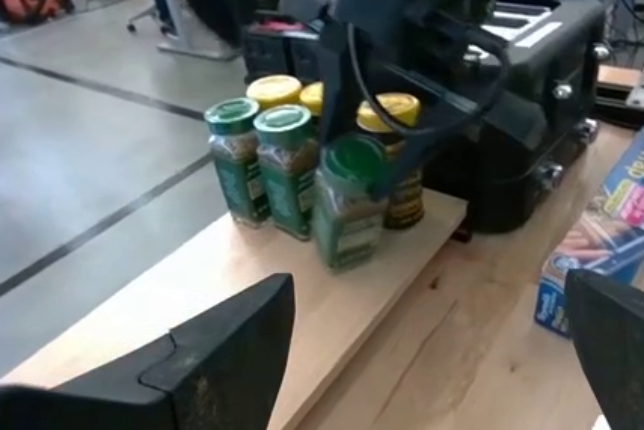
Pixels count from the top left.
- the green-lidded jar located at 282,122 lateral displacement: left 85 mm
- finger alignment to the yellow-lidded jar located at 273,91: left 103 mm; up 5 mm
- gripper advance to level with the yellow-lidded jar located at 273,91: 336 mm
